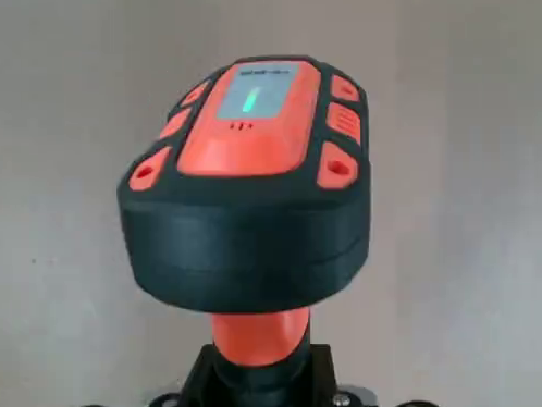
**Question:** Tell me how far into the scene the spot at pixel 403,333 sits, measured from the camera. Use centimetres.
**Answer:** I'd say 31.4 centimetres.

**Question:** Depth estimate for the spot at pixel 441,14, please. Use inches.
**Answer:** Its depth is about 11.2 inches.

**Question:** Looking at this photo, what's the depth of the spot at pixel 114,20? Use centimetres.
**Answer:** The spot at pixel 114,20 sits about 30.6 centimetres away.

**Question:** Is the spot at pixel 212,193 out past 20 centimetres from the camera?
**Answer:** No

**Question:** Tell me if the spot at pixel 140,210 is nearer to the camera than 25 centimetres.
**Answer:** Yes

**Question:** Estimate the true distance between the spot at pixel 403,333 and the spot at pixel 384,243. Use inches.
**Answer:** It's about 2.8 inches.

